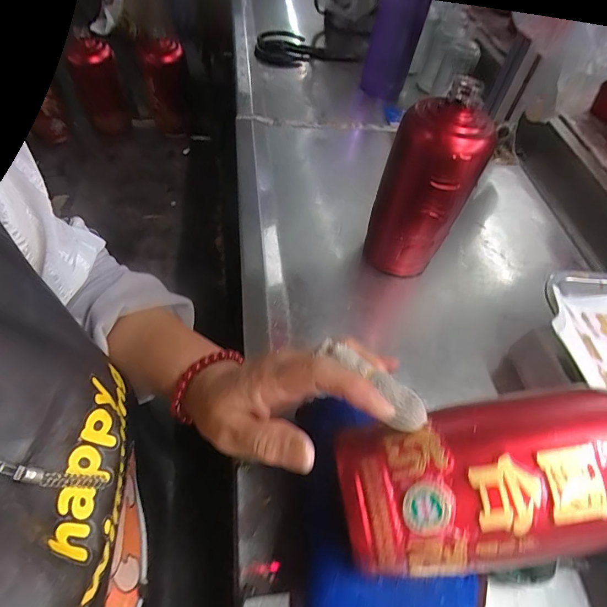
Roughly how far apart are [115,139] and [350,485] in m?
0.879

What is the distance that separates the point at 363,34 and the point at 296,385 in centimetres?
83.5

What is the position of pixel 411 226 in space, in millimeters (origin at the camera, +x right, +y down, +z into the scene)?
(104, -74, 389)

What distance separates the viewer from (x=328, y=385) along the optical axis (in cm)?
21.4

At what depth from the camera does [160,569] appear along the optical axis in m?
0.334

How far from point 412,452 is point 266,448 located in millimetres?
78

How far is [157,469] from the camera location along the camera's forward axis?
36.8 cm

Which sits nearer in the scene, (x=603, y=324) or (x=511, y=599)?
(x=511, y=599)

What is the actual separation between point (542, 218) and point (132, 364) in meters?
0.516

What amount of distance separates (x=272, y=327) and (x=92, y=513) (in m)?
0.212

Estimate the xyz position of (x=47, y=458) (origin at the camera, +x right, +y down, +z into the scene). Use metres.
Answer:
(-0.124, 0.075, 0.195)

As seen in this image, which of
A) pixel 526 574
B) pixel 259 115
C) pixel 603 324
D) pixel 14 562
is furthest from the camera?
pixel 259 115

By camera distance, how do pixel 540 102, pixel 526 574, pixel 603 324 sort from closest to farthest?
pixel 526 574 < pixel 603 324 < pixel 540 102

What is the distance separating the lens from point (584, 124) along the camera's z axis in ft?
2.258

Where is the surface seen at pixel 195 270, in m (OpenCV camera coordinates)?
(-0.178, -0.054, 0.671)

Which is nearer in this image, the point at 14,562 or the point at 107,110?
the point at 14,562

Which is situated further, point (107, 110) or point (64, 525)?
point (107, 110)

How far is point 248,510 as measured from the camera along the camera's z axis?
0.277 meters

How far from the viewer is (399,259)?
428 millimetres

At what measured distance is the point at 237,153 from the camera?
532mm

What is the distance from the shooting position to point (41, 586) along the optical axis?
0.159 meters

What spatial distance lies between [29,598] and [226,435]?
0.110 meters

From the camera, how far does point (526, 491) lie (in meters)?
0.193
